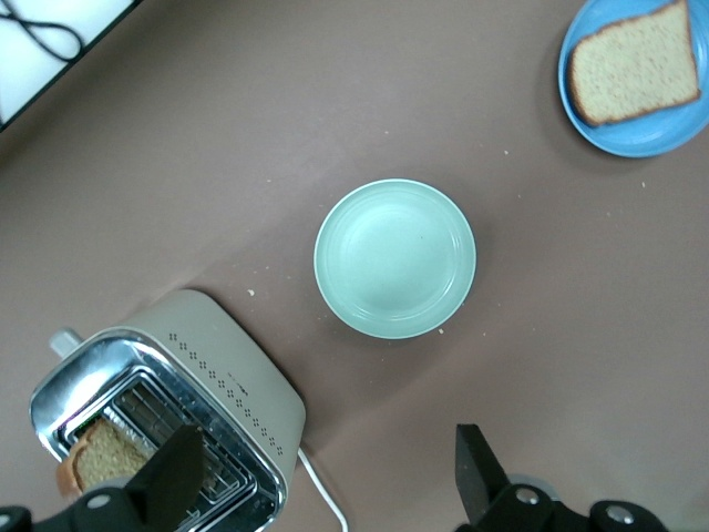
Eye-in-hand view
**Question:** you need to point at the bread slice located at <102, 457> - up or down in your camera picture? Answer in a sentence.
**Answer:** Per the wrist feed, pointing the jaws at the bread slice located at <102, 457> needs a move down.

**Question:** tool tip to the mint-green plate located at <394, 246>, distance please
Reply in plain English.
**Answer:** Straight-line range from the fingertips to the mint-green plate: 393 mm.

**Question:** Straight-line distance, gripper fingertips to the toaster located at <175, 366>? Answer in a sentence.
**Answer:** The separation between the fingertips and the toaster measures 277 mm.

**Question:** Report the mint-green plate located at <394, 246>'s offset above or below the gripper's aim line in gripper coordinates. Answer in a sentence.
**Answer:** The up/down offset of the mint-green plate located at <394, 246> from the tool axis, in the end effector's frame, is 59 mm up.

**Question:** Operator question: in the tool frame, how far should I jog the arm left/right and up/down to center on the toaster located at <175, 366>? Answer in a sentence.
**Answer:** Aligning the claw with the toaster located at <175, 366> in the gripper's own frame takes 158 mm left and 45 mm down.

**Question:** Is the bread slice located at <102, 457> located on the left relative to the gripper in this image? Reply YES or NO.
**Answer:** YES

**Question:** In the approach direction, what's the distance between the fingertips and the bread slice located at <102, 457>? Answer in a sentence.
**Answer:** For the fingertips to be even with the bread slice located at <102, 457>, the arm must advance 212 mm.

